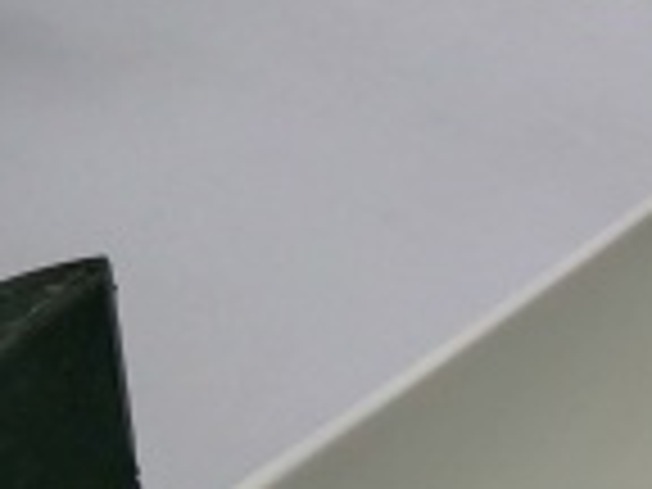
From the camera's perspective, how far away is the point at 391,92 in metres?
0.414

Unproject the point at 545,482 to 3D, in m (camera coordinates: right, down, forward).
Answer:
(0.041, 0.044, 0.180)

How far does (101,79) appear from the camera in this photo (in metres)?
0.455

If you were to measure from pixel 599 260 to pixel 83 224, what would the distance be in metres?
0.237

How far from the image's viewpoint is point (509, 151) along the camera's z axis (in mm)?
365

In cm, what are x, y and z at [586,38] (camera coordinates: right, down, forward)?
(11.9, -9.4, 43.3)

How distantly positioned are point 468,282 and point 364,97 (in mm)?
132

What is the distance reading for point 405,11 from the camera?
0.478 meters

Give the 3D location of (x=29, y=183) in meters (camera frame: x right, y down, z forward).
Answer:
(-0.106, -0.023, 0.389)

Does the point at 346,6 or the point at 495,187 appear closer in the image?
the point at 495,187

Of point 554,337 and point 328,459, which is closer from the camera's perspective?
point 328,459

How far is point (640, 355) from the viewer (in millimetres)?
187

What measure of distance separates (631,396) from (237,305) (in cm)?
15.0

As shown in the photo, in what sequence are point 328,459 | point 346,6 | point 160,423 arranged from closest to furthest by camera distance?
1. point 328,459
2. point 160,423
3. point 346,6

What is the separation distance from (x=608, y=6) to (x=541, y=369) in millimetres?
341

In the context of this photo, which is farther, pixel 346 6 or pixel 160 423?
pixel 346 6

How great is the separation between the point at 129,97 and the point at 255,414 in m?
0.204

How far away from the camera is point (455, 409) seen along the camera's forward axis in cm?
15.1

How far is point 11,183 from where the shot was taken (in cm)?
39.1

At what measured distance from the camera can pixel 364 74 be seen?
430mm

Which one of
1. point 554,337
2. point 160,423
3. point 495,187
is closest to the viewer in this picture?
point 554,337

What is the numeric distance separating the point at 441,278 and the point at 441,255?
0.49 inches

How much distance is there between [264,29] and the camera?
1.571 ft
